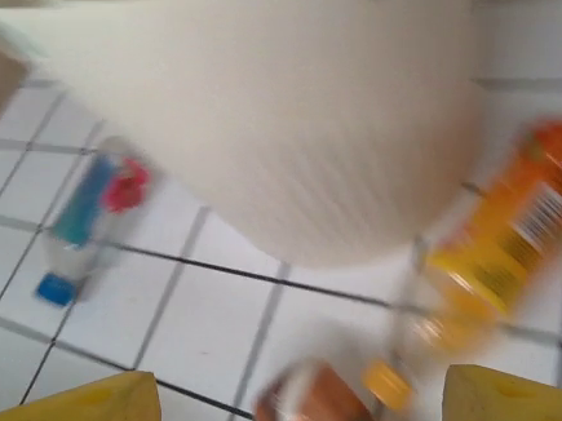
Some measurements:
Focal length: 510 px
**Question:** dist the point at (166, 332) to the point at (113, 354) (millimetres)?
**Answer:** 52 mm

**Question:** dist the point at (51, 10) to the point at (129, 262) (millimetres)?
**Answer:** 334 mm

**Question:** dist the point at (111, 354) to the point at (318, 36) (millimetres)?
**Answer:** 340 mm

